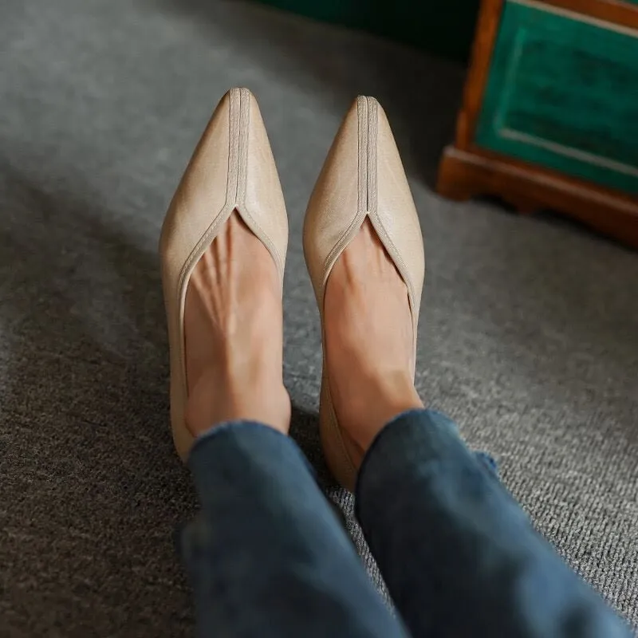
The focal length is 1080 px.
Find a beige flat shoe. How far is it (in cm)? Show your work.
Pixel: (342, 218)
Edge pixels: (339, 479), (371, 100)
Size in pixels = √((371 − 339)² + (479 − 100)²) = 380 px
Real size ≈ 24.0 cm
Depth = focal length × real size ÷ size in pixels = 1080 × 24.0 ÷ 380 = 68.2 cm
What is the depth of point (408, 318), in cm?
67.0
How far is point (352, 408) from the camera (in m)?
0.598
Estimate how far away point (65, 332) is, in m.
0.701
